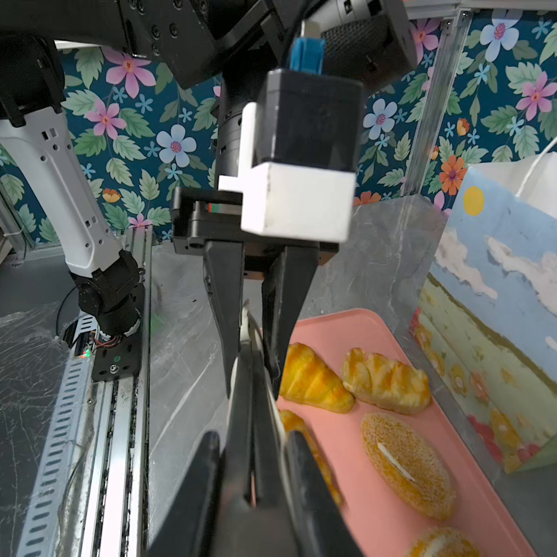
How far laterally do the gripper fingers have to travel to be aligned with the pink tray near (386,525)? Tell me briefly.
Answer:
About 14.6 cm right.
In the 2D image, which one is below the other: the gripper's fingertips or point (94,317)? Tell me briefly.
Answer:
The gripper's fingertips appear below point (94,317) in the 2D image.
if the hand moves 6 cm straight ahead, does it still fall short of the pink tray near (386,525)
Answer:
Yep
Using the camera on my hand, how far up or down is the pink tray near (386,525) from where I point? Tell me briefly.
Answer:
Around 29.4 cm down, I think.
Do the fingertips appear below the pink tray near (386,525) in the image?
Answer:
Nope.
